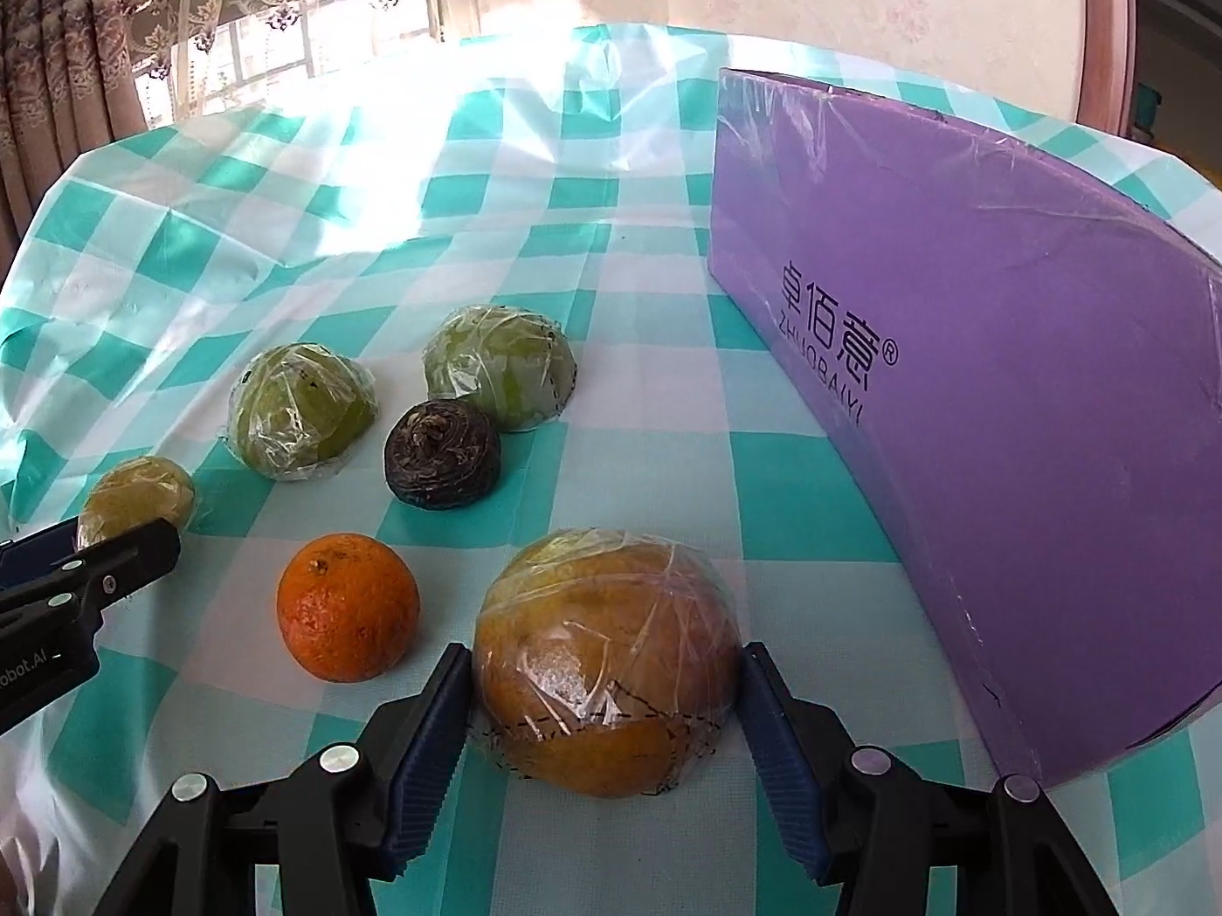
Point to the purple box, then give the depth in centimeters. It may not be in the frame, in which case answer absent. <1039, 397>, 7.5 centimetres
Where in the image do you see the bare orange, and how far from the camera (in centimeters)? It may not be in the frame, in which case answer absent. <347, 607>, 11.2 centimetres
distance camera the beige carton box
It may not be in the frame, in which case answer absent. absent
